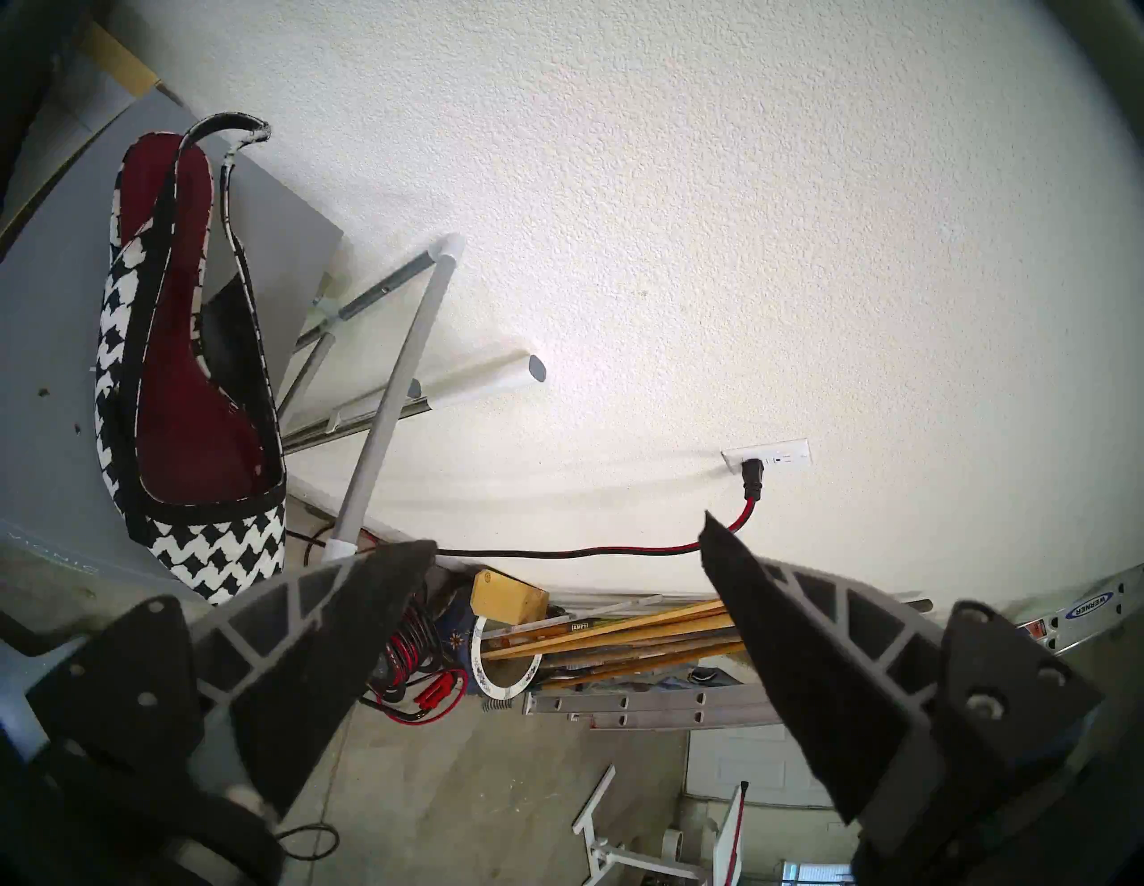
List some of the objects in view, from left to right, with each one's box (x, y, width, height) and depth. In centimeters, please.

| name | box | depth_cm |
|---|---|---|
| black white houndstooth shoe | [95, 113, 191, 491] | 18.9 |
| white metal stand | [278, 233, 269, 328] | 25.9 |
| white curved plastic part | [470, 616, 72, 85] | 126.8 |
| white wall outlet | [721, 439, 91, 37] | 56.9 |

